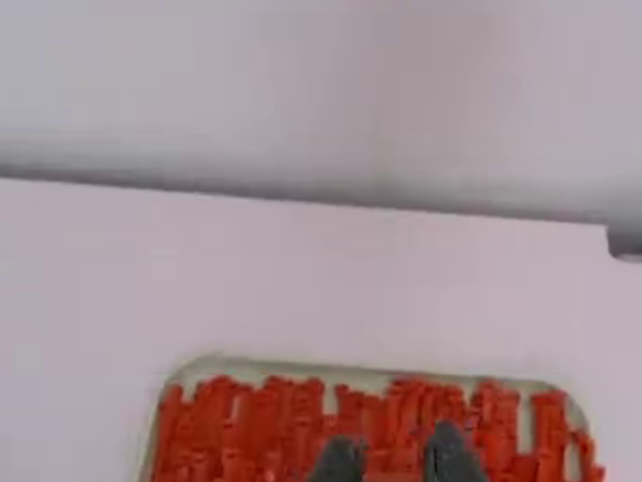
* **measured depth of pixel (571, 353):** 0.483 m
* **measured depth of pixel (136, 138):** 0.543 m
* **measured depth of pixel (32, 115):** 0.535 m
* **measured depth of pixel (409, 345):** 0.486 m
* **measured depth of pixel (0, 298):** 0.502 m
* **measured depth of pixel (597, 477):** 0.419 m
